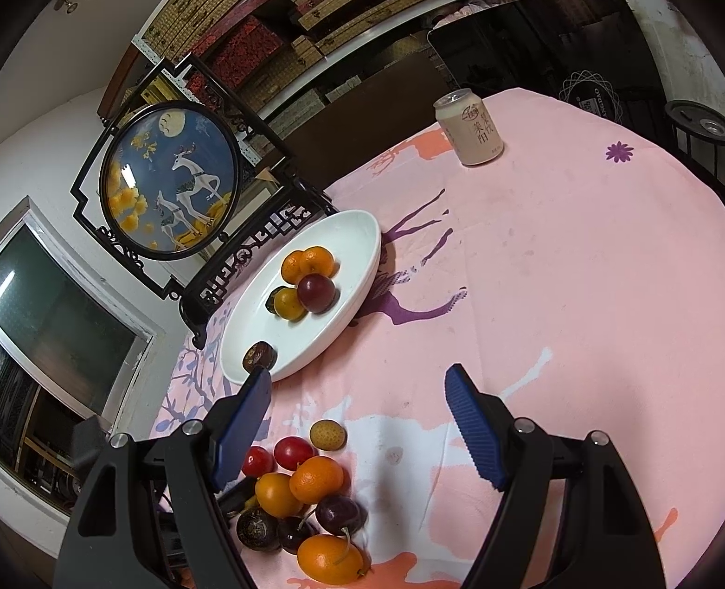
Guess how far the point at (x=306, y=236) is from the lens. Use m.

approximately 0.419 m

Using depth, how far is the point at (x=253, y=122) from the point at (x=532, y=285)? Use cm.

approximately 47.3 cm

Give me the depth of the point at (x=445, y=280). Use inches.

approximately 9.0 in

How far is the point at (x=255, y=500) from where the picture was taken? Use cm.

approximately 17.5 cm

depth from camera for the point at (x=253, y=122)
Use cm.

approximately 39.7 cm

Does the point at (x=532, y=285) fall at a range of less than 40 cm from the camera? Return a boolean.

true

